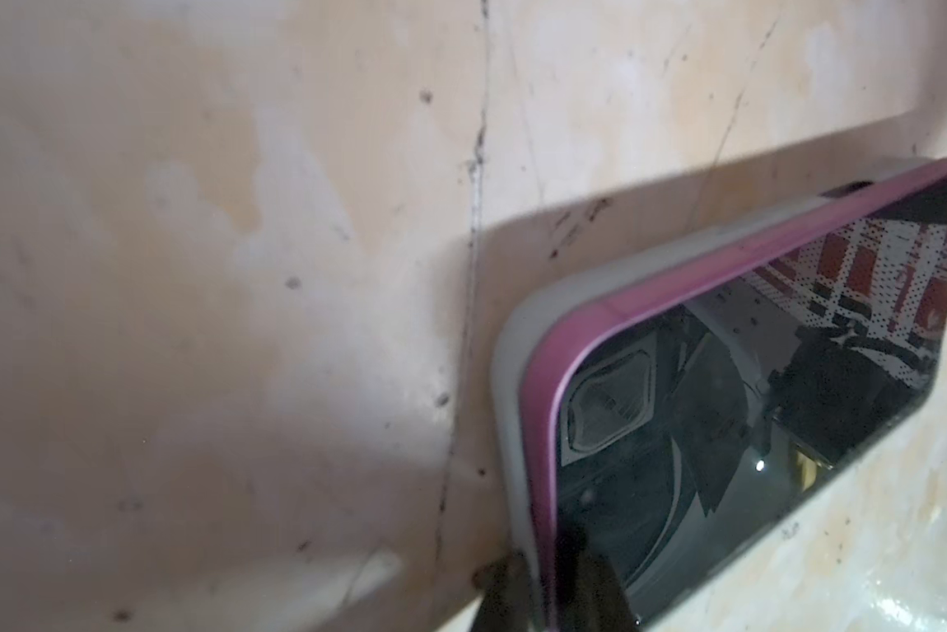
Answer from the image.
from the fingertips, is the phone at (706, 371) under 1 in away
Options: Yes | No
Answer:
No
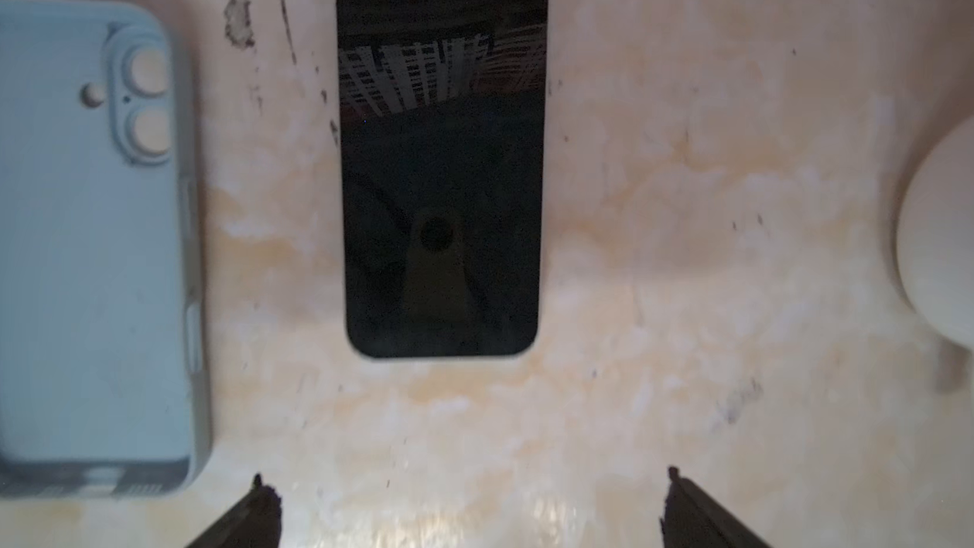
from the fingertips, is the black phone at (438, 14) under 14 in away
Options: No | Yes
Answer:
Yes
